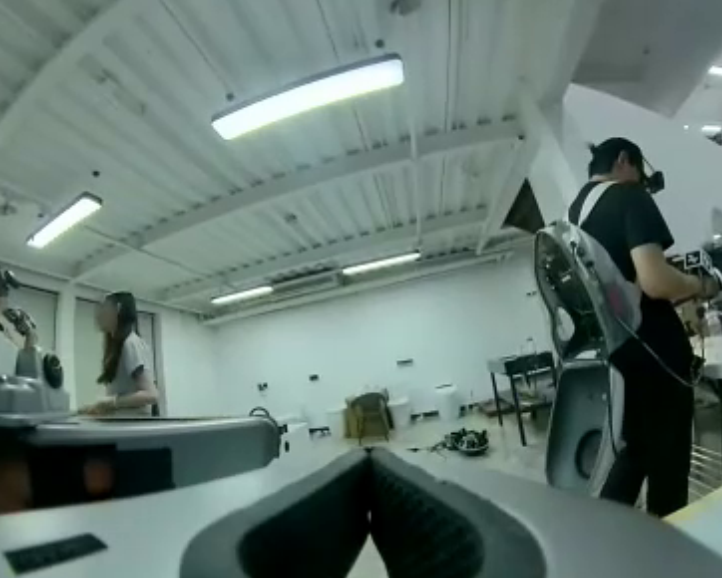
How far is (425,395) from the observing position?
4515 mm

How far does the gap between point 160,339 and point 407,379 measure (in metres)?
4.205

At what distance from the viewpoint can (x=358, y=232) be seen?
410.9cm

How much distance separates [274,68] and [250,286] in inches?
142.72

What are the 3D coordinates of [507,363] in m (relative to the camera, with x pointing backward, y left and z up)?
(-2.663, -1.411, -0.713)

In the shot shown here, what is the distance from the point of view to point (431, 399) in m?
4.493

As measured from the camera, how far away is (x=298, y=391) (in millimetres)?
4749

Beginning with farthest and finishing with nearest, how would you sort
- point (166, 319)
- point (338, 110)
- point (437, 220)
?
point (166, 319) > point (437, 220) > point (338, 110)

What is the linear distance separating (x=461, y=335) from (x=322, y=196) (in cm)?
302.2

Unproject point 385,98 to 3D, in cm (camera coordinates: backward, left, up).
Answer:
(-202.2, -17.8, 140.7)

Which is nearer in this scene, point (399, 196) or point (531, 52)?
point (531, 52)

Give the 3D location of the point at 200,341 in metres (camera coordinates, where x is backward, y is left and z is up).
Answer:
(-4.989, 2.880, -0.926)

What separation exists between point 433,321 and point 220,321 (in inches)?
143.35

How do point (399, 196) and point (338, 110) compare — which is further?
point (399, 196)

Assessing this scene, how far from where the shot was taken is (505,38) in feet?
5.125

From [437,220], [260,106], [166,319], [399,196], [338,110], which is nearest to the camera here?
[260,106]

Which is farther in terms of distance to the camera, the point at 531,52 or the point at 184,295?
the point at 184,295

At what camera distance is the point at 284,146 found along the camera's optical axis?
2.315m

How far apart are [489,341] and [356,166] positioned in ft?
11.323

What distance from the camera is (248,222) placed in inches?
131.01

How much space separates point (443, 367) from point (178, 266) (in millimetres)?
4143

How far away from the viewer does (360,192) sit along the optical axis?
10.424 feet

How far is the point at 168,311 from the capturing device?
4800 mm
